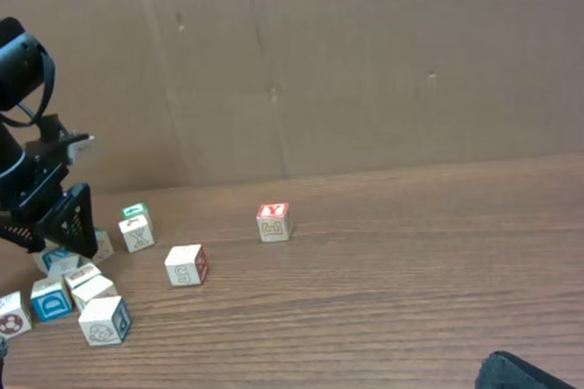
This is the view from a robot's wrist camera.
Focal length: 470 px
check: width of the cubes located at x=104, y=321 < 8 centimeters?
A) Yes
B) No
A
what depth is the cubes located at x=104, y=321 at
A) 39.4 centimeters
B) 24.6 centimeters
A
